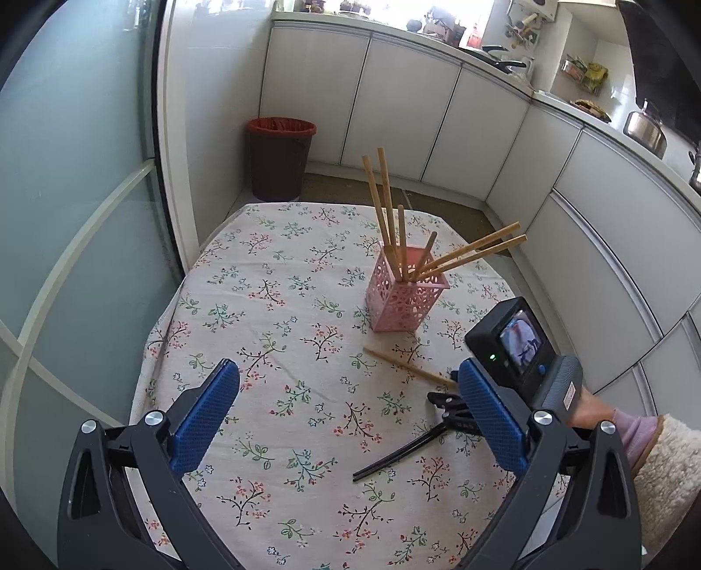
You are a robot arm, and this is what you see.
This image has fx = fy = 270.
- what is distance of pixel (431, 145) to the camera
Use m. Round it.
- About 1.09 m.
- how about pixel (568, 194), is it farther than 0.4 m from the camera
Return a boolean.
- True
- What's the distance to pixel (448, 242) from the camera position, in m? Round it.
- About 0.56 m.
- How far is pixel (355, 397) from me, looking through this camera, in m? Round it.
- About 0.30 m.
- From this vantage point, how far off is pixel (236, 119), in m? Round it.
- About 0.73 m.
